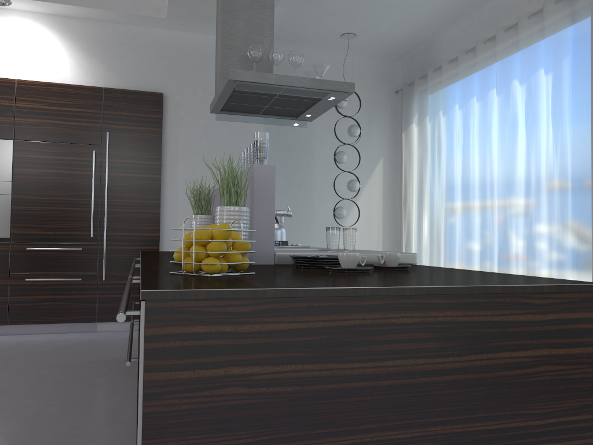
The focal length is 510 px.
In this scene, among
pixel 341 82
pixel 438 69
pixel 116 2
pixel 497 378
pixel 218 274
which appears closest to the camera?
pixel 497 378

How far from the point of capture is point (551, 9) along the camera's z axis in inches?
177

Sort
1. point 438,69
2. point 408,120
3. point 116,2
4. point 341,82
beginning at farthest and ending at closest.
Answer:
1. point 408,120
2. point 438,69
3. point 116,2
4. point 341,82

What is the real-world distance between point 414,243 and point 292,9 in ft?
10.5

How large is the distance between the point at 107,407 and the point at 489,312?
2374 millimetres

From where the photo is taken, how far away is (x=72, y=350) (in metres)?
4.34

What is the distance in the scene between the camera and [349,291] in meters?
1.23

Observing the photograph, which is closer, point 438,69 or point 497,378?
point 497,378

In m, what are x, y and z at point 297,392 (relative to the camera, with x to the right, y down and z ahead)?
(0.00, 0.39, 1.19)

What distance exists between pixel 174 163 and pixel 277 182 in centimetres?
162

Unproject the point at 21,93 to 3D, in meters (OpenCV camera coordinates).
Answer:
(-2.70, -1.26, 5.04)

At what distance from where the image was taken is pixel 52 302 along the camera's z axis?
16.6 feet

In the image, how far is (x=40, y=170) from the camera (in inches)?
200

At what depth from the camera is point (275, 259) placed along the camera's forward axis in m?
2.30

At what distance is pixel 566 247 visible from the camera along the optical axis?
4349 mm

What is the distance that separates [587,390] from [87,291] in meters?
4.74

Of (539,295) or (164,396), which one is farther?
(539,295)

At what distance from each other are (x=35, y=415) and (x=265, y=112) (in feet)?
9.10

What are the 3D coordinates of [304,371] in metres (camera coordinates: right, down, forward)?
(0.02, 0.35, 1.19)

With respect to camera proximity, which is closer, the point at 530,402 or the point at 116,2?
the point at 530,402

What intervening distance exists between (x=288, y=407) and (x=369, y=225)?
237 inches

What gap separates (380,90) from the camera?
7.20m

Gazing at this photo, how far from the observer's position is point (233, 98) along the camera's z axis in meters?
3.93
